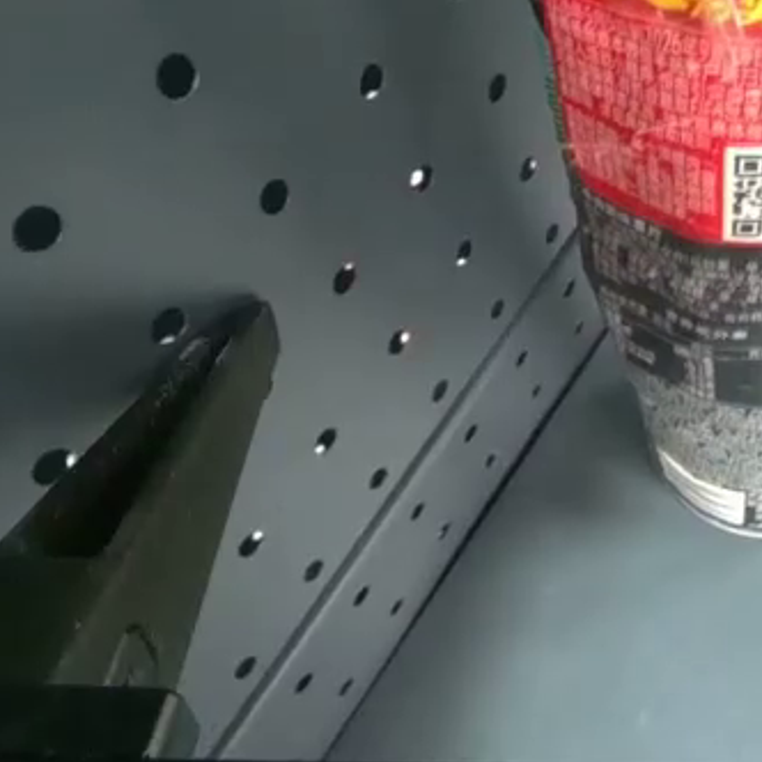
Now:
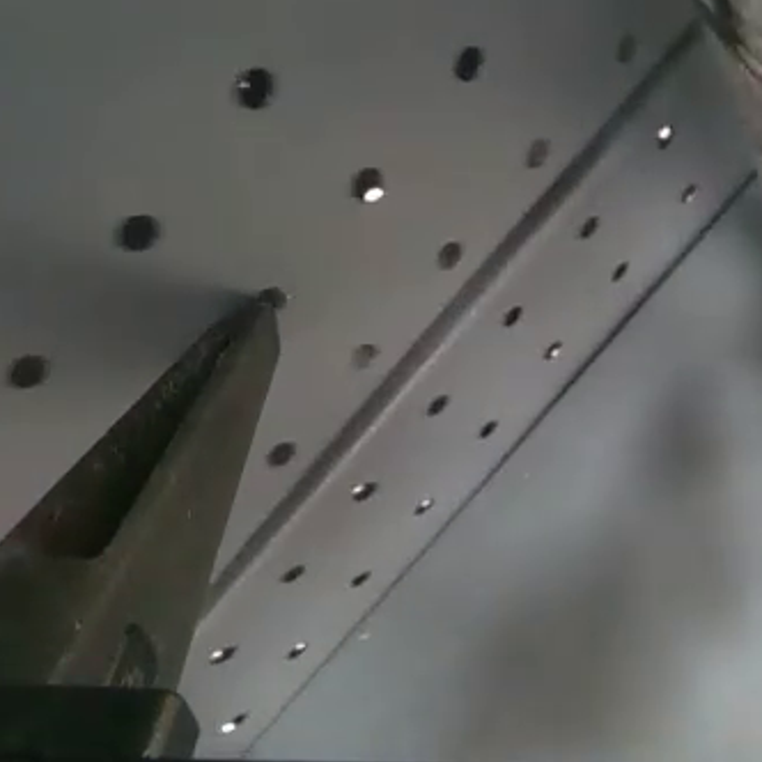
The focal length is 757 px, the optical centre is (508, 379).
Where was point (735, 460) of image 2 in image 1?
[592, 602]
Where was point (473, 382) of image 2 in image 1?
[377, 571]
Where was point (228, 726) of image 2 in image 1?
out of view
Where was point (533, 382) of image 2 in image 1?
[421, 561]
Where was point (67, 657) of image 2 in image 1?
on the gripper
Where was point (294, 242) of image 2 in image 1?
[253, 492]
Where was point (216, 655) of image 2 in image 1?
out of view
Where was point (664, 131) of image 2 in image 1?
[508, 358]
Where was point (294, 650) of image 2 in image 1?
out of view
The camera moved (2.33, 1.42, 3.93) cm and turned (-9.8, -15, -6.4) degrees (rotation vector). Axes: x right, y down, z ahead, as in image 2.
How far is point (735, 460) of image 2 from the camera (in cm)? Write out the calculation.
Match in image 1: (592, 602)
Lens distortion: small
Corrected for the turn = (592, 602) rotated by (9.8, 15, 6.4) degrees = (777, 495)
Parallax in x = 777 - 735 = 42 px
Pixels from centre = 777 - 508 = 269 px
Depth = (focal length * move right - pixels from centre * move ahead) / parallax = (757 * 2.33 - 269 * 3.93) / 42 = (1763.81 - 1057.17) / 42 = 706.64 / 42 = 16.8 cm
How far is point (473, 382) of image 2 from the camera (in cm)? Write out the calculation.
Match in image 1: (377, 571)
Lens distortion: small
Corrected for the turn = (377, 571) rotated by (9.8, 15, 6.4) degrees = (565, 431)
Parallax in x = 565 - 473 = 92 px
Pixels from centre = 565 - 508 = 57 px
Depth = (focal length * move right - pixels from centre * move ahead) / parallax = (757 * 2.33 - 57 * 3.93) / 92 = (1763.81 - 224.01) / 92 = 1539.8 / 92 = 16.7 cm
